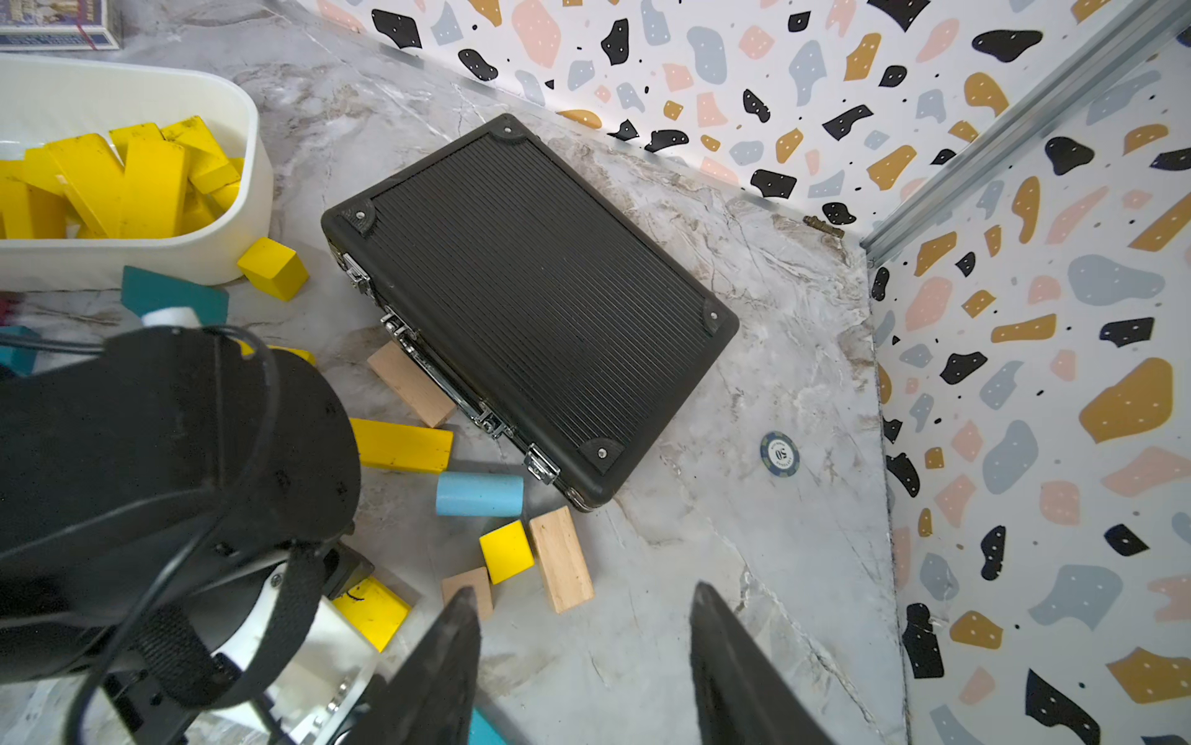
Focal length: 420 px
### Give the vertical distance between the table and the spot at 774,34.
13.7 cm

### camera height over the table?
34.0 cm

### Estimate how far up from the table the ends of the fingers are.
23.6 cm

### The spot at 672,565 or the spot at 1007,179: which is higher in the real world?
the spot at 1007,179

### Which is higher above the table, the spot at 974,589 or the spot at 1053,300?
the spot at 1053,300

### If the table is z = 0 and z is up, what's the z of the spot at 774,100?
8.6 cm

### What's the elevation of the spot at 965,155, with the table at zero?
11.7 cm

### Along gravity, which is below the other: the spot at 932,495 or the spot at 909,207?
the spot at 932,495

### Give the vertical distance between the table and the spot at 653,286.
6.0 cm

